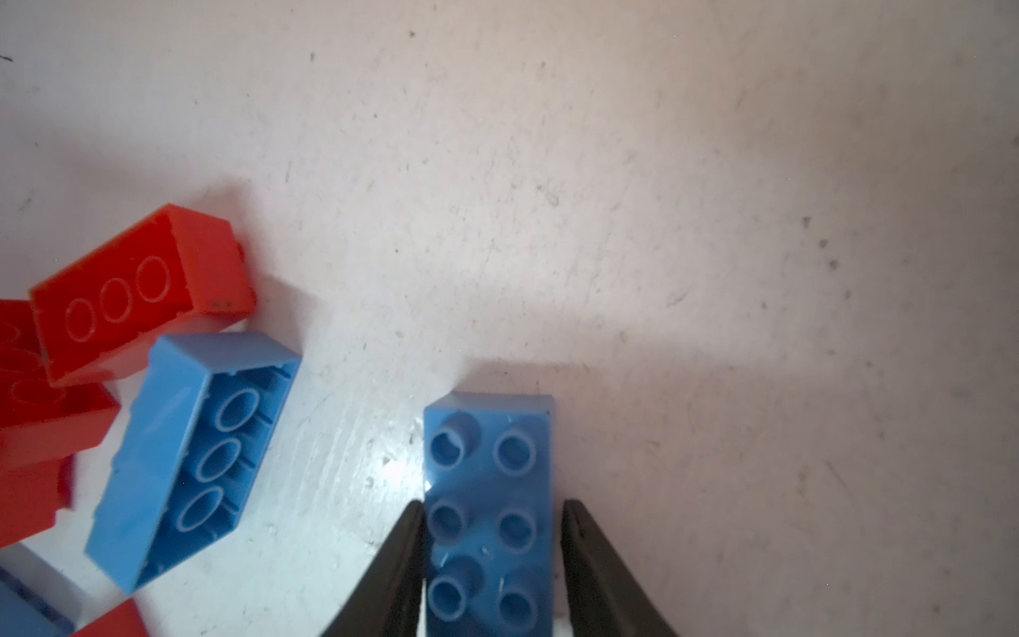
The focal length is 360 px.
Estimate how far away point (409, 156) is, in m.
0.111
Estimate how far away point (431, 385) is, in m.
0.109
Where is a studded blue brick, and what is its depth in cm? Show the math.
Position in the image: (207, 407)
Edge pixels: (124, 436), (251, 485)
Span in the image = √((251 - 124)² + (485 - 436)²) = 136 px
Actual span ≈ 4.0 cm
Depth = focal length × actual span / span in the image = 360 × 4.0 / 136 = 10.6 cm
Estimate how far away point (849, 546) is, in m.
0.084
